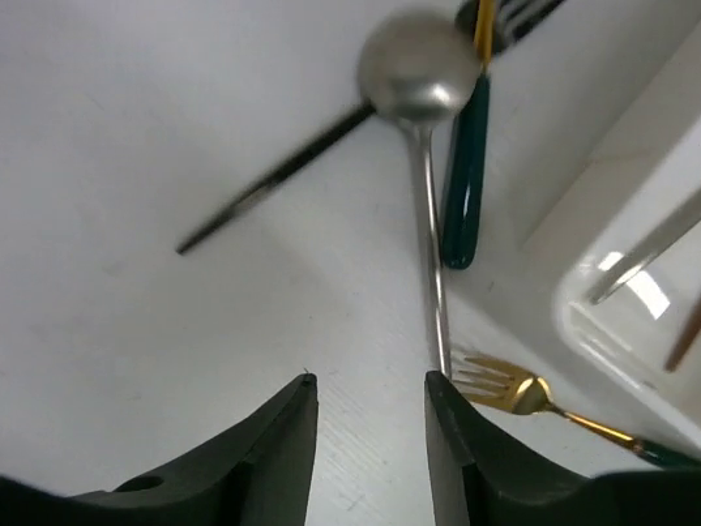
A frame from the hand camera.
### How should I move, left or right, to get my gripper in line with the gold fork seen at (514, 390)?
right

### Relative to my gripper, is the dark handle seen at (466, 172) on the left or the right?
right

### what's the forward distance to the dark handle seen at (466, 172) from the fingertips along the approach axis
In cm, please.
about 11.2 cm

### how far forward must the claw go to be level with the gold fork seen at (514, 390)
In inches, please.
about 2.2 in

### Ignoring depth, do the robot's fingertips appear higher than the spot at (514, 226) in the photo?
no

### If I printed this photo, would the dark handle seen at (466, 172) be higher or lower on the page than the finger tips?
higher

